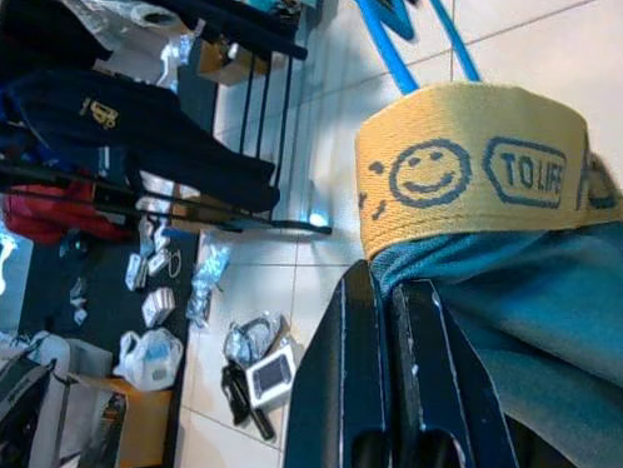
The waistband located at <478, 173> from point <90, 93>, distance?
About 125.9 centimeters

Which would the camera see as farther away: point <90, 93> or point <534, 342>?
Point <90, 93>

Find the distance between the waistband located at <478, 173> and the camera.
About 9.7 centimeters

